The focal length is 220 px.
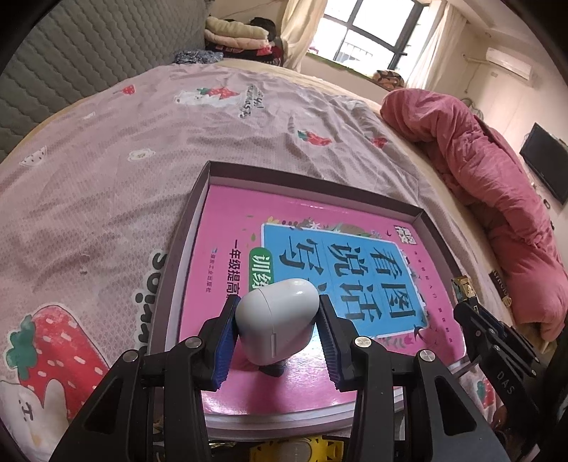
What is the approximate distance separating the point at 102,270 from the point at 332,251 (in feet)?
0.680

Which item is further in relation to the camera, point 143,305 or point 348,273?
point 348,273

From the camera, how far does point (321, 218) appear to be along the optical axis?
0.237 meters

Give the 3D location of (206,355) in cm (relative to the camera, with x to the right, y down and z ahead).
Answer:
(-2.7, 4.0, 6.9)

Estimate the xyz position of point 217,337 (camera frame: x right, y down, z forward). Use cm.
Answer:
(-2.5, 3.6, 7.7)

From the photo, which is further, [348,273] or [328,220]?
[328,220]

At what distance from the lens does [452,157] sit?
55.4 cm

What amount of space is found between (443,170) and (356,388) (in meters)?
0.877

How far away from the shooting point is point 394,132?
0.779 m

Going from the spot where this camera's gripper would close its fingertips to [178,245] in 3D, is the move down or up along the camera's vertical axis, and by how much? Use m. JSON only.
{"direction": "up", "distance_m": 0.034}

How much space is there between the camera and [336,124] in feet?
1.545

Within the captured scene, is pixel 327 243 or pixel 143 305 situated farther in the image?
pixel 327 243

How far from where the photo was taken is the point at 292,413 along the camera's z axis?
0.357 feet

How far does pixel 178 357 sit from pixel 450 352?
9.82 inches

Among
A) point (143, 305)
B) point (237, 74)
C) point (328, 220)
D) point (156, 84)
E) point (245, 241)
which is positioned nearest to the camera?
point (143, 305)

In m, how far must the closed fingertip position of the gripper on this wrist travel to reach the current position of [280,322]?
0.038

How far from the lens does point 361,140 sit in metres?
0.483

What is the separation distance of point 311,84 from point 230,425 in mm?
1316

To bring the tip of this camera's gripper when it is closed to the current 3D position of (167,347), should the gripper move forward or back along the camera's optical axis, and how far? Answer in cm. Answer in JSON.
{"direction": "back", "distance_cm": 2.3}

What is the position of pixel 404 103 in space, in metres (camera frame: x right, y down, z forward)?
(0.539, -0.611, 0.697)

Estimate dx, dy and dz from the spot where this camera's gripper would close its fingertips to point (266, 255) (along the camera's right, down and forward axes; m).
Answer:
(-0.011, -0.025, 0.054)

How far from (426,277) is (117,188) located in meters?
0.368

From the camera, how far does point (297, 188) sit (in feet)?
0.790

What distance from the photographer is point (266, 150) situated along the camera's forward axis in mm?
313

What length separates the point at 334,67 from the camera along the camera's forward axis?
78.97 inches

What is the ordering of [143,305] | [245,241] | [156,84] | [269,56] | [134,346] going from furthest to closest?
[269,56] → [156,84] → [245,241] → [143,305] → [134,346]
